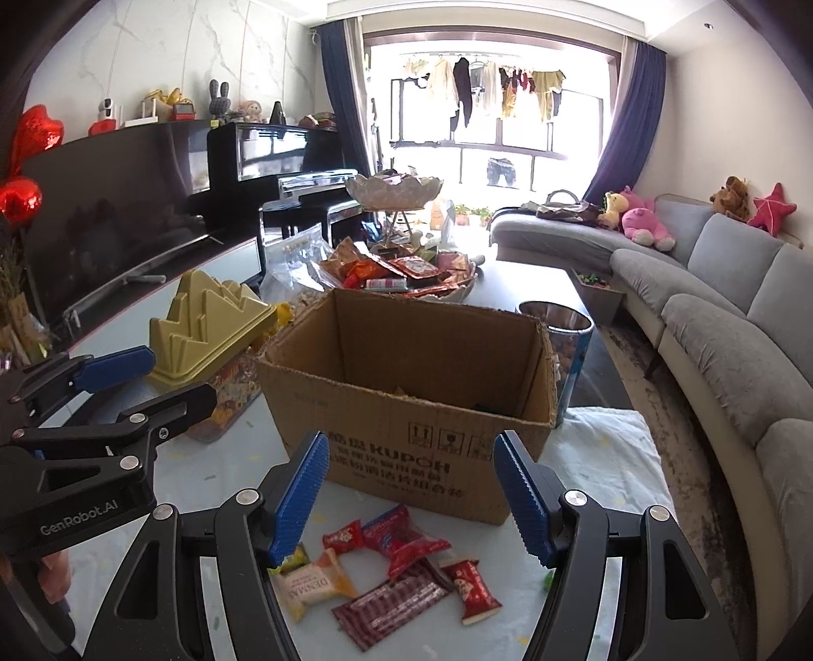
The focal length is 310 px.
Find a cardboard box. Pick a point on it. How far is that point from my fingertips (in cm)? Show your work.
Where the fingertips would meet: at (413, 436), depth ≈ 12.9 cm
Cardboard box: at (385, 441), depth ≈ 22.7 cm
Ahead = object depth - fingertip depth = 22.7 - 12.9 = 9.8 cm
Right of the fingertips ≈ -2.0 cm
Down from the fingertips ≈ 3.2 cm
Straight-line distance = √(ahead² + right² + down²) = √(9.8² + (-2.0)² + 3.2²) = 10.5 cm
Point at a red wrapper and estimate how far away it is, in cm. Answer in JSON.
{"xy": [348, 538], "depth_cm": 23.5}
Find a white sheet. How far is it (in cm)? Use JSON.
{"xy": [602, 450], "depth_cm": 32.6}
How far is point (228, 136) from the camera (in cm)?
122.1
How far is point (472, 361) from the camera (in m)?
0.34
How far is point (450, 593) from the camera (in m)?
0.20
